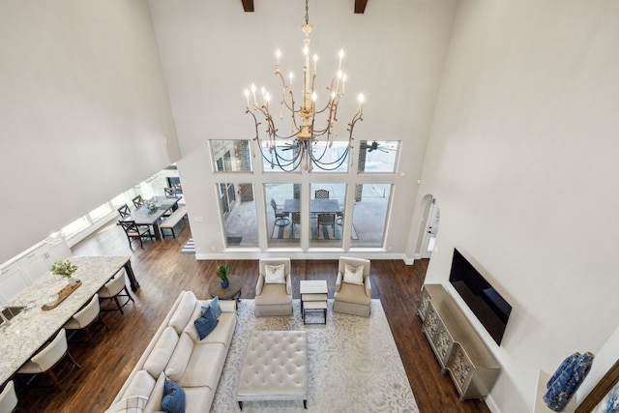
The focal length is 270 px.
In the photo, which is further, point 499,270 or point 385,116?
point 385,116

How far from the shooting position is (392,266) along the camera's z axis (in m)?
7.73

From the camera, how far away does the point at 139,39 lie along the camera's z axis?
5.09m

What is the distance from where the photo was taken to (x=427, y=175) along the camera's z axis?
21.6 ft

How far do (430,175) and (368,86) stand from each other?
2572 mm

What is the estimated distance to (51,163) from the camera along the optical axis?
341 centimetres

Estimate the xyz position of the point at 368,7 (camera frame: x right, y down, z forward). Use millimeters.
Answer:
(1179, -4016, 5371)

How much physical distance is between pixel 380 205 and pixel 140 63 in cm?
675

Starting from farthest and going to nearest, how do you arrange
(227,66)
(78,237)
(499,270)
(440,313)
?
1. (78,237)
2. (227,66)
3. (440,313)
4. (499,270)

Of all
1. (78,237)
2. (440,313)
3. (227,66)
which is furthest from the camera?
(78,237)

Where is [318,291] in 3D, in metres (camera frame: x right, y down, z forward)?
(0.20, 1.85, 5.80)

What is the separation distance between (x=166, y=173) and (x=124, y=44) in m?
8.10

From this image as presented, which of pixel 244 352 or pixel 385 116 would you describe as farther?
pixel 385 116

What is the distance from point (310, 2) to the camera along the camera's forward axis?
5332 millimetres

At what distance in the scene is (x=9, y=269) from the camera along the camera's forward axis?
6.12 m

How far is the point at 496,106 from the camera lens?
4.12 m

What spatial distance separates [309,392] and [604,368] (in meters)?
3.87

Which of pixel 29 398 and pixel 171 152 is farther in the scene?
pixel 171 152

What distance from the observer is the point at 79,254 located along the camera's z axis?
27.7ft

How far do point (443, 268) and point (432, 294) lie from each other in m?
0.64

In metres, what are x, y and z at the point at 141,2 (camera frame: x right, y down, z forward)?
(-3.23, -3.93, 5.14)

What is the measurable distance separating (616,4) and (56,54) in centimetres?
623

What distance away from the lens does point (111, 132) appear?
4.41 metres
